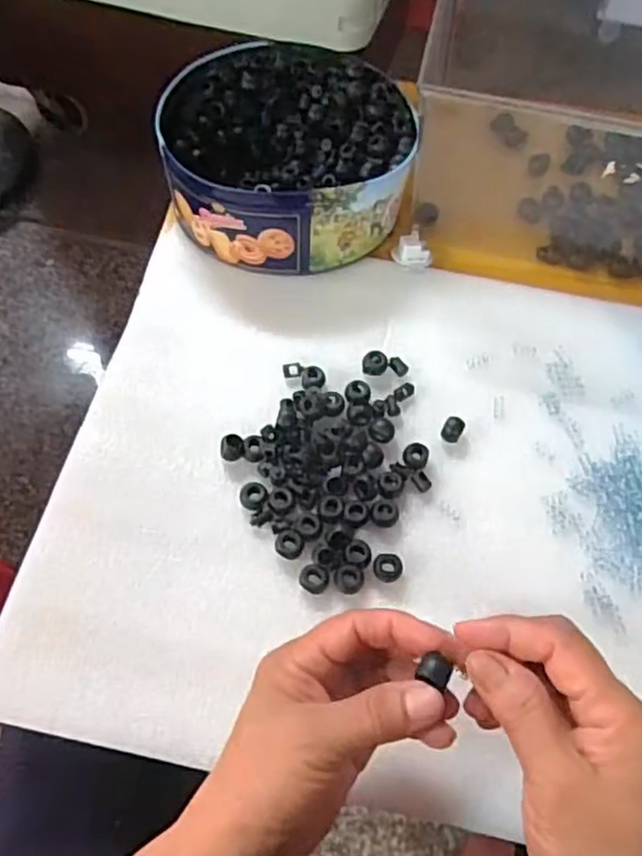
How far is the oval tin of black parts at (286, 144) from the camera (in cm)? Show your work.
Edges: (155, 138), (419, 138)
Real size ~ 20.9 cm
Size in pixels = 419 - 155 = 264 px
Focal length ~ 670 px
Depth = focal length * real size / size in pixels = 670 * 20.9 / 264 = 53.0 cm
